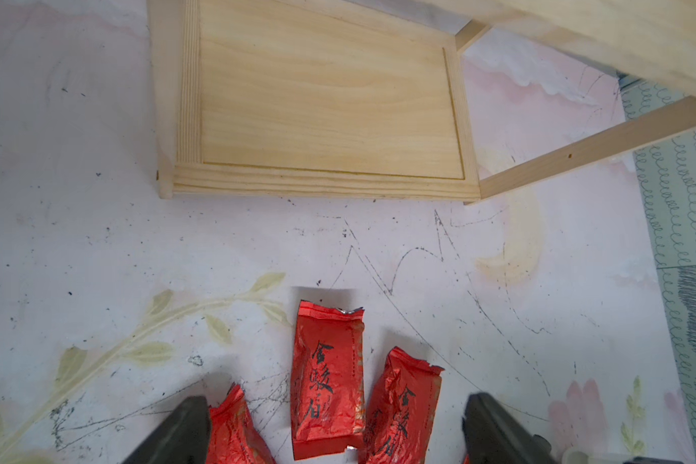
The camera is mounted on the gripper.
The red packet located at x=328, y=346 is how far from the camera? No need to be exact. 10 in
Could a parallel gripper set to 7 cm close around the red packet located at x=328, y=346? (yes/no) yes
